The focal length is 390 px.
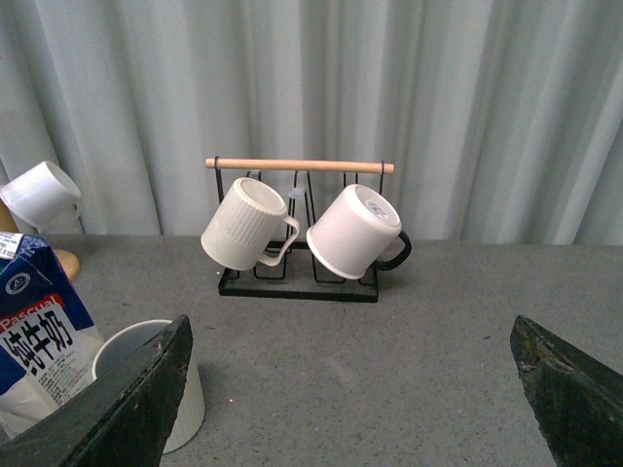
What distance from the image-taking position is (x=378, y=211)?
1.521 ft

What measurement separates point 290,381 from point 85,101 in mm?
491

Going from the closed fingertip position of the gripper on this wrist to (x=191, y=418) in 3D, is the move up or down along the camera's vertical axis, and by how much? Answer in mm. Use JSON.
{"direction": "down", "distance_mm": 144}

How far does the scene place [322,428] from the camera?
37.5cm

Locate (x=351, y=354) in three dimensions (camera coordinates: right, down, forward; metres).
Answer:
(0.047, 0.138, 0.458)

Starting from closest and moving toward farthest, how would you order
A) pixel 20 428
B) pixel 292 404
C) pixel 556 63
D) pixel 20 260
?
pixel 20 260, pixel 20 428, pixel 292 404, pixel 556 63

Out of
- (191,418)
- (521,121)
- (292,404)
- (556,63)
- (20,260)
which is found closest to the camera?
(20,260)

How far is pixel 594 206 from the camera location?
2.162 ft

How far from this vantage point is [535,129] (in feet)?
1.919

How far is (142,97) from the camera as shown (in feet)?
1.950

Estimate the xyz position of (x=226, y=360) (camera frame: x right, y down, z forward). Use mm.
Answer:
(-99, 142, 449)

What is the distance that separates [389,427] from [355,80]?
473mm

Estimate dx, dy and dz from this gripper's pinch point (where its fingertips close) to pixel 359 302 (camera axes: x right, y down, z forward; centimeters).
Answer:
(5.8, 6.6, 44.0)

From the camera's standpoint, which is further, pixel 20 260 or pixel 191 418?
pixel 191 418

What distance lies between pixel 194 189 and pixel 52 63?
264 millimetres

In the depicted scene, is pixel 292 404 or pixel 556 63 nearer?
pixel 292 404

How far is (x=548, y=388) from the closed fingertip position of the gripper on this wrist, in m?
0.048

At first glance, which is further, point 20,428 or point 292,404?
point 292,404

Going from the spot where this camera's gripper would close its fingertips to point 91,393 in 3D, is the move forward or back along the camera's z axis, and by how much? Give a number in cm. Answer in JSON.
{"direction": "back", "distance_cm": 3.1}

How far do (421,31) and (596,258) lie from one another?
46.7cm

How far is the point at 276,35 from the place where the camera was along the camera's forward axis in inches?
21.13

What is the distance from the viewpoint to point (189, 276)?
0.590m

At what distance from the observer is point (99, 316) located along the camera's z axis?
0.513 metres

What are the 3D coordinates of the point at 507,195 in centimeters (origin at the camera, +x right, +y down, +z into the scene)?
(33.0, -7.3, 65.2)

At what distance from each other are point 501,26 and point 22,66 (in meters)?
0.690

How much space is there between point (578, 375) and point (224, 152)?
599 millimetres

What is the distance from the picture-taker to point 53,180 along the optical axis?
0.513m
